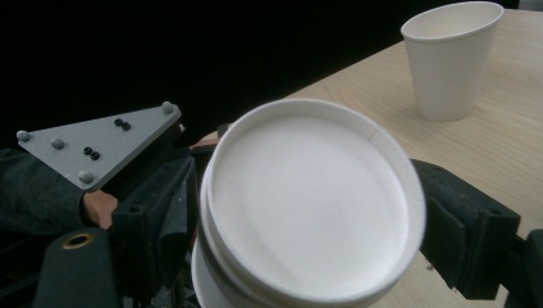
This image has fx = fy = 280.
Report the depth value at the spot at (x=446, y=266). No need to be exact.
7 cm
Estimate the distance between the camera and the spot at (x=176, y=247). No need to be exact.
7 cm
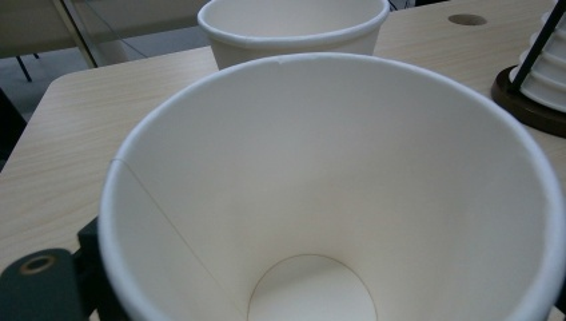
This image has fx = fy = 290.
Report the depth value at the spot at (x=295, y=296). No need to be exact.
14 cm
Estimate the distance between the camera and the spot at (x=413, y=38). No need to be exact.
38 cm
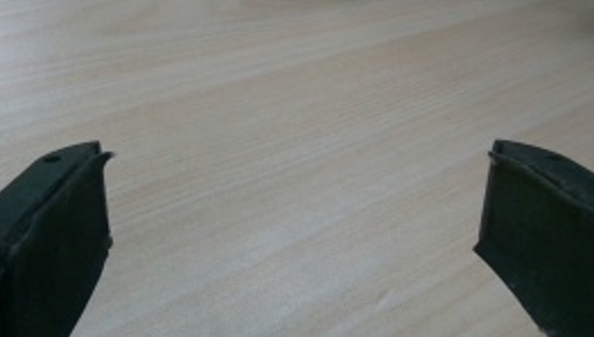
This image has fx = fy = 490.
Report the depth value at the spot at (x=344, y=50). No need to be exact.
25 cm
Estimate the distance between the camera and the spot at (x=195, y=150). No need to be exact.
18 cm
